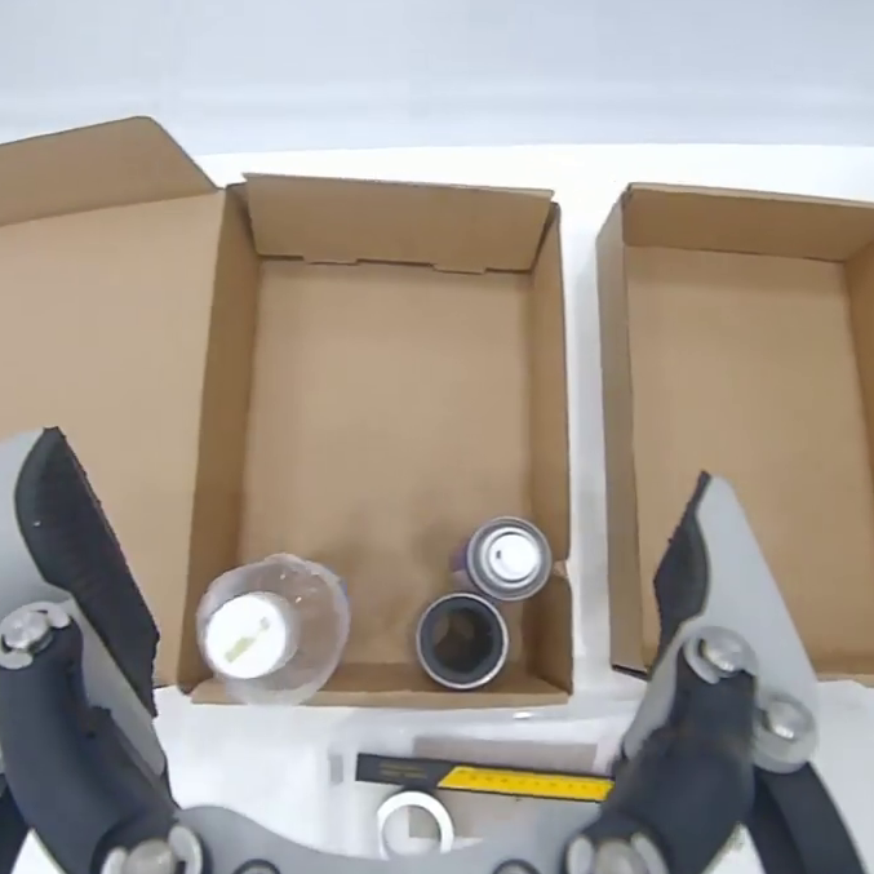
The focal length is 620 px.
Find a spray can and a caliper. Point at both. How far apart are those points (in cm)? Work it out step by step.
Spray can: pixel (504, 558), depth ≈ 31.8 cm
Caliper: pixel (515, 784), depth ≈ 37.8 cm
Difference in the image plane ≈ 15.1 cm
Depth difference = 37.8 − 31.8 = 6.0 cm
Distance = √(difference in the image plane² + depth difference²) = √(15.1² + 6.0²) = 16.2 cm
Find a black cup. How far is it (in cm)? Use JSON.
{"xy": [461, 639], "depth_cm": 34.5}
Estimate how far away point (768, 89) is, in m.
1.528
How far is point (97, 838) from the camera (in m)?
0.065
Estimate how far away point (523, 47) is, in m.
1.508
